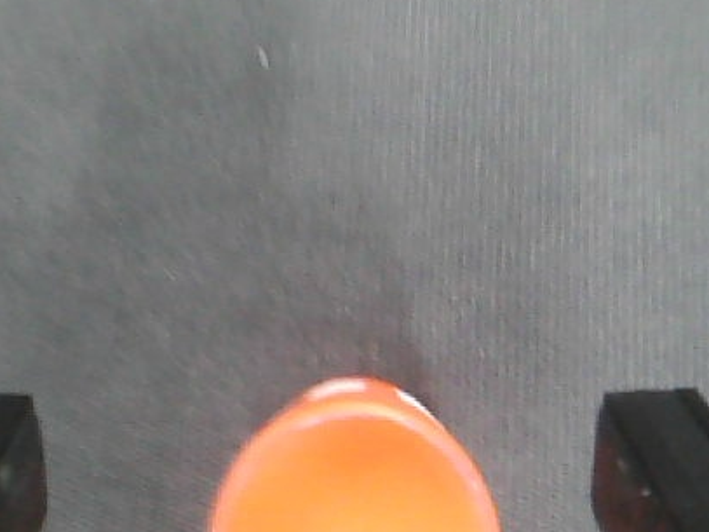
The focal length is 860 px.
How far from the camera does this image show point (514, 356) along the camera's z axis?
0.212 metres

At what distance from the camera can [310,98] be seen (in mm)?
220

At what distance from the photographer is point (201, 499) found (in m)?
0.212

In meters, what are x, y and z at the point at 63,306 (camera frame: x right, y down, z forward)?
(-0.074, 0.010, 0.218)

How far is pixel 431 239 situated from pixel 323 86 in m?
0.049

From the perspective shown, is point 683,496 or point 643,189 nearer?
point 683,496

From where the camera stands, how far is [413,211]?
21.6 centimetres

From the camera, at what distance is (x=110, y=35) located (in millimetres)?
224

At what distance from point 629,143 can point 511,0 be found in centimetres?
4.7

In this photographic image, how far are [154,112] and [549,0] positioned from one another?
107 millimetres

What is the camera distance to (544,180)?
0.216 metres

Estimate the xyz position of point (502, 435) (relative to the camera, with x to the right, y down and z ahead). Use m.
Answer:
(0.035, 0.040, 0.210)

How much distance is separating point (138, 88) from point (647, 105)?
0.427 feet

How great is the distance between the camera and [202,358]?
21.6 centimetres

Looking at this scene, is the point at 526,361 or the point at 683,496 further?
the point at 526,361

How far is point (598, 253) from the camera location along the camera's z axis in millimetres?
214

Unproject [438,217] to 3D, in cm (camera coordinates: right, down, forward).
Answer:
(2.1, -1.2, 21.6)

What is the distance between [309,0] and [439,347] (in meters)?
0.096

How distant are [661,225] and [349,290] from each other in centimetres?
7.7

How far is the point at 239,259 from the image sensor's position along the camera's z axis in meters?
0.218
